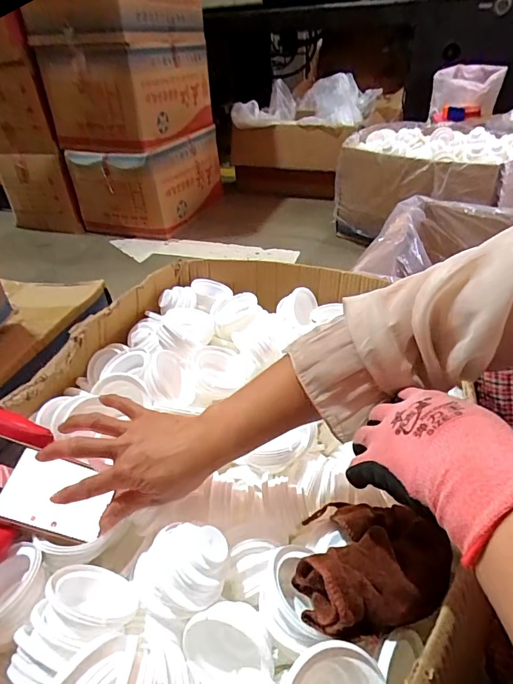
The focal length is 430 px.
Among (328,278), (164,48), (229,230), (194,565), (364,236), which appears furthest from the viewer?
(229,230)

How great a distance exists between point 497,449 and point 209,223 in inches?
64.65

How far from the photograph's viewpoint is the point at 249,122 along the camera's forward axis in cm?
195.0

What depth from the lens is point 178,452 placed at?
0.371 m

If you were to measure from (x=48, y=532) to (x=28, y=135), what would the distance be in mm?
1486

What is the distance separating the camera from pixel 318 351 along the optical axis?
1.186 ft

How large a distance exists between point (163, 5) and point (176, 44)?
0.645ft

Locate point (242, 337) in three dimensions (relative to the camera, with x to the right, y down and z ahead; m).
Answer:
(-0.021, -0.007, 0.625)

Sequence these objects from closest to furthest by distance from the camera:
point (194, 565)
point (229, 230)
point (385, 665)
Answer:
1. point (385, 665)
2. point (194, 565)
3. point (229, 230)

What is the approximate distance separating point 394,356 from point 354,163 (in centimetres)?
127.7

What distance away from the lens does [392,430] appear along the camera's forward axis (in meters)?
0.297

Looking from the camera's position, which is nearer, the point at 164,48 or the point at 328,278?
the point at 328,278

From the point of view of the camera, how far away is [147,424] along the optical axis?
1.309 feet

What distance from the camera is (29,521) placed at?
1.270 ft

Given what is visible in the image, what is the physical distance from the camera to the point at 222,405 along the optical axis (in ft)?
1.282

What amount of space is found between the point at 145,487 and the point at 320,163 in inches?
75.46

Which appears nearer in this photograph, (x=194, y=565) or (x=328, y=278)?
(x=194, y=565)

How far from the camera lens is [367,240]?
5.379 ft

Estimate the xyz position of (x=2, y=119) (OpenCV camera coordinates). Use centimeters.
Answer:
(-83.1, -73.0, 139.7)

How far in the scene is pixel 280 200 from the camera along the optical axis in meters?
2.052

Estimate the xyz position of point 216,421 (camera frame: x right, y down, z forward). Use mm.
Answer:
(-36, 72, 383)

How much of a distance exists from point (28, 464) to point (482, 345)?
410 millimetres

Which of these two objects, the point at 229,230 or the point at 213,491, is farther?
the point at 229,230
